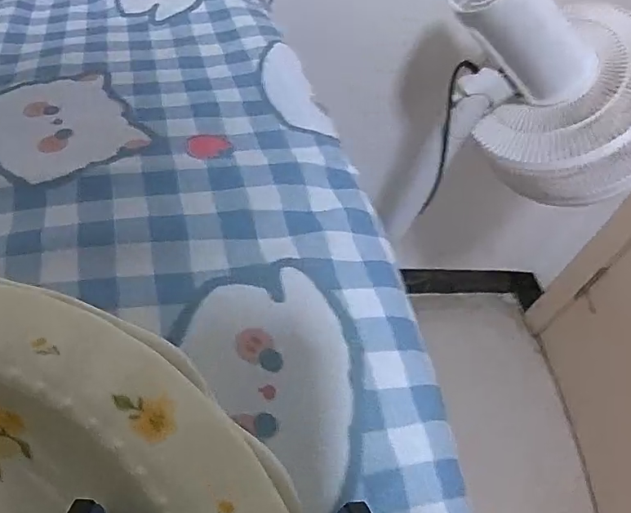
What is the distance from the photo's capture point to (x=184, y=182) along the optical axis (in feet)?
0.717

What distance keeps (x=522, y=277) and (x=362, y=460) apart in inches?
47.99

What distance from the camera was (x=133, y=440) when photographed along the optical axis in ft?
0.338

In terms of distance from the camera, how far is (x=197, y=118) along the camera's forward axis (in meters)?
0.253

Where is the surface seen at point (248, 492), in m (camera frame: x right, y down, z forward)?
(-0.014, 0.052, 0.102)

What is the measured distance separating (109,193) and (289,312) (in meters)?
0.094

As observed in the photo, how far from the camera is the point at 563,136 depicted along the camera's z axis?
477 mm

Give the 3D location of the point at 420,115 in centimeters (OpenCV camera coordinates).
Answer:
(16.7, -22.4, 75.7)

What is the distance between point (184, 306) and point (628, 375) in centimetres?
109.8

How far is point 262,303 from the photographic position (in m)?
0.186

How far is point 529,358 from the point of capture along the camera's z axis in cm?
119.6

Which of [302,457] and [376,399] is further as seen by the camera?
[376,399]

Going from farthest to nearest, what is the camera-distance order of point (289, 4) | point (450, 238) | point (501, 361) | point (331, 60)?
point (501, 361)
point (450, 238)
point (331, 60)
point (289, 4)

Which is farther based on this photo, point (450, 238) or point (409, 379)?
point (450, 238)

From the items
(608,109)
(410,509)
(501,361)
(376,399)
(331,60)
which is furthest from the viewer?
(501,361)

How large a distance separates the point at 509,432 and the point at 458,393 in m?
0.157

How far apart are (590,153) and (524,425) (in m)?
0.820

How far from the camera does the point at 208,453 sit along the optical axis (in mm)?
106

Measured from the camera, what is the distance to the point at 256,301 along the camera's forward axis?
0.186 meters

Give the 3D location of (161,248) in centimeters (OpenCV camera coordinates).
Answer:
(-6.0, -0.4, 19.1)

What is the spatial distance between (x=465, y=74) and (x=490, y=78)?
1.07 inches

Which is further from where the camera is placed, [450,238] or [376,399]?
[450,238]

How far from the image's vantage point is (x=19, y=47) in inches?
11.00
